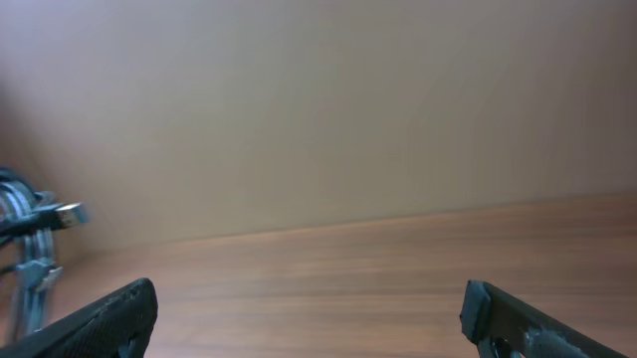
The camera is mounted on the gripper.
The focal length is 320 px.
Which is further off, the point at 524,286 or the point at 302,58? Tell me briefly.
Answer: The point at 302,58 is further away.
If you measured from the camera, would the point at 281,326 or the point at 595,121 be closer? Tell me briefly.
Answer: The point at 281,326 is nearer.
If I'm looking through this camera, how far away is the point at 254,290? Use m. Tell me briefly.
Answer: Depth: 0.523 m.
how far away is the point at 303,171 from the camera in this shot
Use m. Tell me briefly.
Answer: 0.671 m.
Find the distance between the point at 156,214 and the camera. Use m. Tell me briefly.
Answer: Roughly 0.831 m from the viewpoint.
